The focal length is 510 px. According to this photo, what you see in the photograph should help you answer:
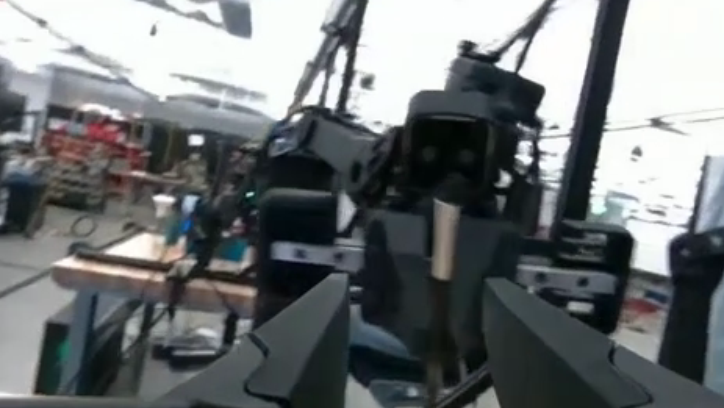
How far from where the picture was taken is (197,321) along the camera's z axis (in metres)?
2.911

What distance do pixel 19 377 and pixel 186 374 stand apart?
78.5 centimetres

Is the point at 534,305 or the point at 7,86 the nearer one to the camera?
the point at 534,305

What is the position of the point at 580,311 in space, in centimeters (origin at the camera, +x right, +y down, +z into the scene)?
(10.8, 5.3, 24.6)

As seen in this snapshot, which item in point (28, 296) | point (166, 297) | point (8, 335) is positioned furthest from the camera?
point (28, 296)

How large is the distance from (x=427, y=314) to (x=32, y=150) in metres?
5.723

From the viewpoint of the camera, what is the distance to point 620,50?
653 mm

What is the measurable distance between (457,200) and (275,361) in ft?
0.676

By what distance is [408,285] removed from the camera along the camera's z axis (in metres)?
0.226

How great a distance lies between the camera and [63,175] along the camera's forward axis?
4.978m

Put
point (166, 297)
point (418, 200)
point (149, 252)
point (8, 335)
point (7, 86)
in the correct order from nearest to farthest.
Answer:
point (418, 200)
point (166, 297)
point (149, 252)
point (8, 335)
point (7, 86)

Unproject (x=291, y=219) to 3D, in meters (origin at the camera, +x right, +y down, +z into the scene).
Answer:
(-0.036, 0.008, 0.259)

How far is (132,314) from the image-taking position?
2.389m

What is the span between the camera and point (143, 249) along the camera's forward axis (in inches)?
74.46

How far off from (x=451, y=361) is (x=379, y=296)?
0.176 feet

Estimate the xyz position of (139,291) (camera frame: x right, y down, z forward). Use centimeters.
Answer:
(-67.5, 26.7, 154.4)

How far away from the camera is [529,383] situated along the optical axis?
80 millimetres

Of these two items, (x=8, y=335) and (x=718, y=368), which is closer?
(x=718, y=368)

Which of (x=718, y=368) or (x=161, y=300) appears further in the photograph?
(x=718, y=368)

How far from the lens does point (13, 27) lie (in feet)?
15.598

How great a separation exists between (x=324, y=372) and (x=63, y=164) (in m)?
5.702

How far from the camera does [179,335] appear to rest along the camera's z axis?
2.678 metres

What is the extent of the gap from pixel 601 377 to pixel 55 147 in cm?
576.0
